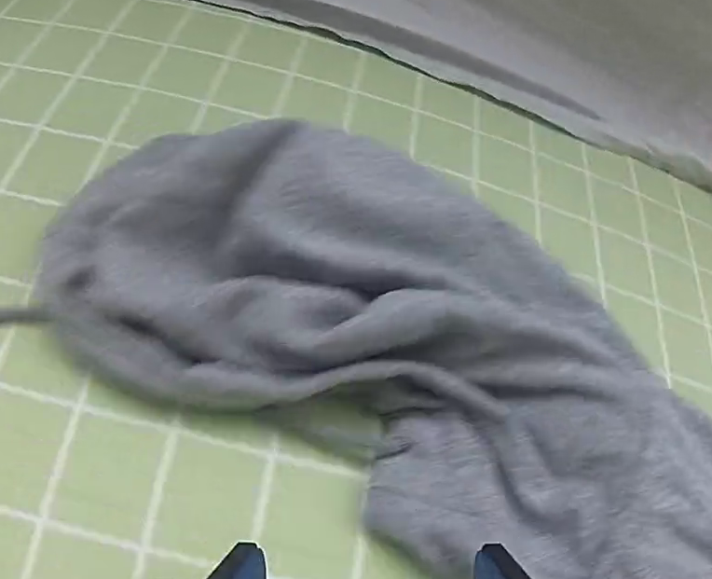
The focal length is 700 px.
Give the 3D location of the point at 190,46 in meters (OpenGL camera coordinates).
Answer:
(-0.097, 0.146, -0.387)

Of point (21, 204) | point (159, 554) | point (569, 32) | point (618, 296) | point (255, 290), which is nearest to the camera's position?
point (159, 554)

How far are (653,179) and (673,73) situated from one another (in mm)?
77

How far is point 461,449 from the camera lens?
10.01 inches

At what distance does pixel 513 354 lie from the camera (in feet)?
0.822

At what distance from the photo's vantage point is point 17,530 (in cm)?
20.9

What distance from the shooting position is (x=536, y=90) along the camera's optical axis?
1.435 feet

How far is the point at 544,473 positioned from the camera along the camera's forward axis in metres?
0.244

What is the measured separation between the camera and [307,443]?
25.9cm

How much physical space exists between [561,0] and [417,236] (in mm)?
246

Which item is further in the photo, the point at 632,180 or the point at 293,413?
the point at 632,180

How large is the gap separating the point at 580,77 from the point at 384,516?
332 millimetres

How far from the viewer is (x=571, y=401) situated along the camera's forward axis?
24.7cm

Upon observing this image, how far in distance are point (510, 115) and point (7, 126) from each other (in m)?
0.296

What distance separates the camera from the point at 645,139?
442mm

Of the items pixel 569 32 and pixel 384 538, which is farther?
pixel 569 32

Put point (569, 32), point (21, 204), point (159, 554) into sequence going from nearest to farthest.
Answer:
point (159, 554), point (21, 204), point (569, 32)

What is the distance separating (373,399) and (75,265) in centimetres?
12.7

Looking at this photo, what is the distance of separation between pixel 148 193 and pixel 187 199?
0.016m

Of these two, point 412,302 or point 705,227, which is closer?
point 412,302

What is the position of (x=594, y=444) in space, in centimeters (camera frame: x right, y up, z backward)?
(8.7, -5.5, -24.0)

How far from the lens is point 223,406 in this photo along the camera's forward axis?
0.252 meters

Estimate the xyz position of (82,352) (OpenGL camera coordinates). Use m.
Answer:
(-0.106, -0.022, -0.255)
